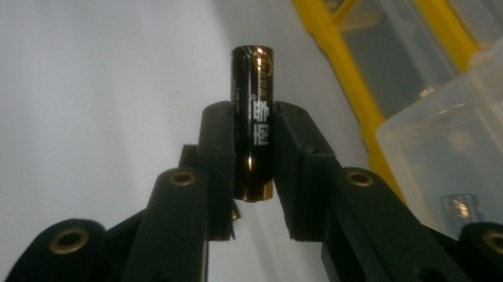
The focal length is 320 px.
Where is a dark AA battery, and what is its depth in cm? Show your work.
Position in the image: (251, 58)
Edges: (252, 46), (252, 200)
Span in the image = 200 - 46 = 154 px
True span ≈ 4.8 cm
Distance from the camera = focal length * true span / span in the image = 320 * 4.8 / 154 = 10.0 cm
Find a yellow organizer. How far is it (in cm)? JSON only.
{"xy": [323, 13], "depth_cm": 30.6}
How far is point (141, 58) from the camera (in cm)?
27.5
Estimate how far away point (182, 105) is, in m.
0.265
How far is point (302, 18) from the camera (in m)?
0.323
